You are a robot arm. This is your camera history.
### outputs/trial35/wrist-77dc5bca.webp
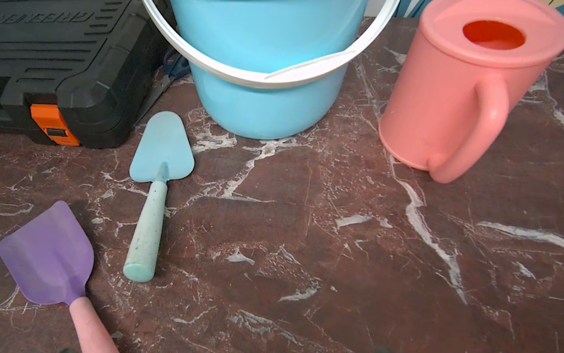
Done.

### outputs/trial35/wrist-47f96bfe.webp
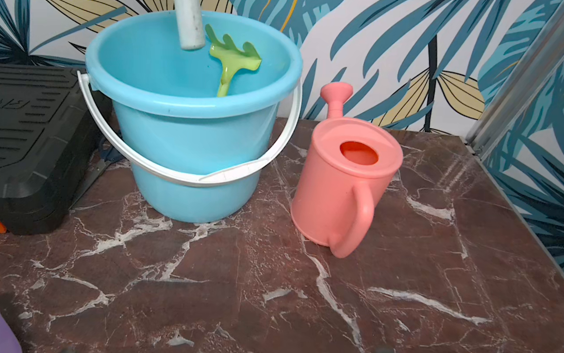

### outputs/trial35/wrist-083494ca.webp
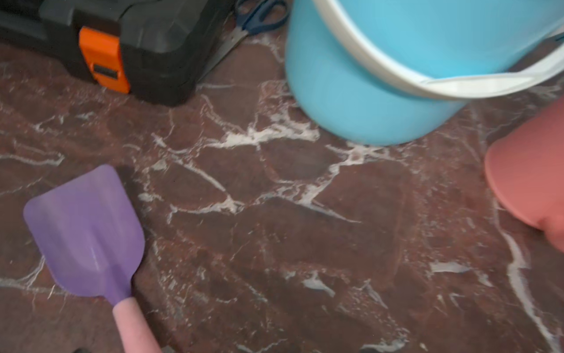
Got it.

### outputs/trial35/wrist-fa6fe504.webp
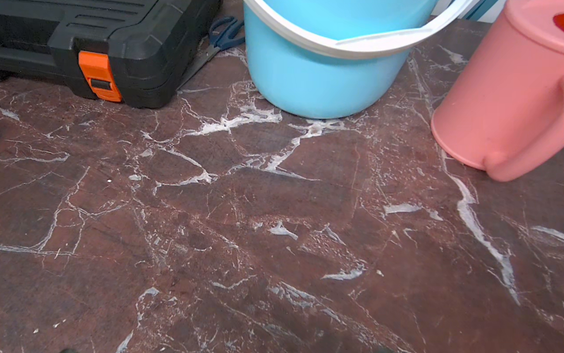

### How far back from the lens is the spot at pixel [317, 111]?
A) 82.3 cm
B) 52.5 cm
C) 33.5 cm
C

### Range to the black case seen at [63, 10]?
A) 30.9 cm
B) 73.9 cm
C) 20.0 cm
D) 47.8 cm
A

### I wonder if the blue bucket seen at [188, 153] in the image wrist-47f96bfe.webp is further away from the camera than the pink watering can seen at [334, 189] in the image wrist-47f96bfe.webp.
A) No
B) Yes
A

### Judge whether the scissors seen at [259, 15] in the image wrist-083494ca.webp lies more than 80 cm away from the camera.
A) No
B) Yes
A

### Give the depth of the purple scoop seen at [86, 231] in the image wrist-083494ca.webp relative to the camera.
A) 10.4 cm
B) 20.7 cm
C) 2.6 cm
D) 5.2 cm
B

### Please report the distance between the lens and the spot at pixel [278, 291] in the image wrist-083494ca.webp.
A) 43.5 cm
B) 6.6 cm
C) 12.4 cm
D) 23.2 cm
D

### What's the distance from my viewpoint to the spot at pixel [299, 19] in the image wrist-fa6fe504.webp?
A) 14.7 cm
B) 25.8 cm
B

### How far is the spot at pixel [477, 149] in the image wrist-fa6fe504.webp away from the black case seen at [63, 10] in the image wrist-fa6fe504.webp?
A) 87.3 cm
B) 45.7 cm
B

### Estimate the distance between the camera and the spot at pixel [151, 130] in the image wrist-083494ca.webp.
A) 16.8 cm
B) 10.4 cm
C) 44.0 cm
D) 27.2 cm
D

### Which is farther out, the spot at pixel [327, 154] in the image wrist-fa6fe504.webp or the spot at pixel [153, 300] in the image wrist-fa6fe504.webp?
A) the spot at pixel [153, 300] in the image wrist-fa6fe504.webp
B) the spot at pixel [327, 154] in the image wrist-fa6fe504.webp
B

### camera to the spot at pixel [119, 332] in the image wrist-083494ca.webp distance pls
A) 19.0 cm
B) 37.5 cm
A

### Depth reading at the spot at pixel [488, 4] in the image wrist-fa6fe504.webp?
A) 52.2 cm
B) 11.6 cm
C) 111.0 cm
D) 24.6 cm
A

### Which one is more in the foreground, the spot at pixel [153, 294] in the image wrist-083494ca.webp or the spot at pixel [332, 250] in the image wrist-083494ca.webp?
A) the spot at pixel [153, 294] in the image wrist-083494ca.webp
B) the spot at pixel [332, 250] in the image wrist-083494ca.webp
A

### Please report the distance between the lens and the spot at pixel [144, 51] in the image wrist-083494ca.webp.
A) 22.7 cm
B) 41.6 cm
A

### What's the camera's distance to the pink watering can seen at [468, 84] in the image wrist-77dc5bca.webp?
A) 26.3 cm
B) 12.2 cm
A

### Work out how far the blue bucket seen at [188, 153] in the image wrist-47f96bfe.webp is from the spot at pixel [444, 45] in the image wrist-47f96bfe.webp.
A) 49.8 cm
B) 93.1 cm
A

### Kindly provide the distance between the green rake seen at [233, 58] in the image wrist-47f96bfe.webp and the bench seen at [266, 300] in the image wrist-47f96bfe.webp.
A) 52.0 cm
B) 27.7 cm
B

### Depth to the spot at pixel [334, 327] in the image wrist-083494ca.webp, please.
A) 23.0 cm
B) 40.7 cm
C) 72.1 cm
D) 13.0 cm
A

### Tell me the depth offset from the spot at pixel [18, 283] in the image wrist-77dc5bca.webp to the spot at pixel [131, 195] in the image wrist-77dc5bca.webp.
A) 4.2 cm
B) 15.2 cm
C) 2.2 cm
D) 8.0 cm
D

